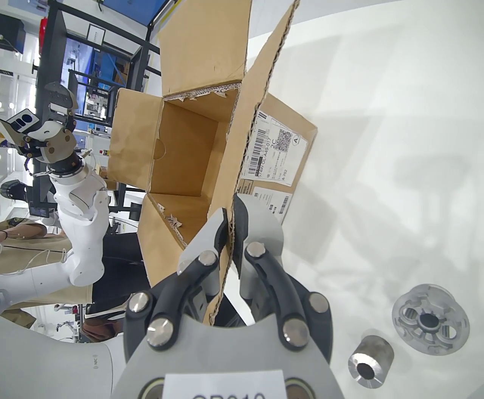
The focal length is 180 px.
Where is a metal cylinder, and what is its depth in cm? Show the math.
Pixel: (368, 365)
Edge pixels: (359, 384), (382, 338)
Apparent size = √((382 - 359)² + (384 - 338)²) = 51 px
Actual size ≈ 5.6 cm
Distance = focal length · actual size / apparent size = 180 · 5.6 / 51 = 19.8 cm
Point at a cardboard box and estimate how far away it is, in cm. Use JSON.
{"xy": [180, 146], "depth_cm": 46.3}
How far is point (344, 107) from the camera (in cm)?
25.6
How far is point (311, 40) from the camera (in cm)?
30.1
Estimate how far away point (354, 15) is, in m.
0.246
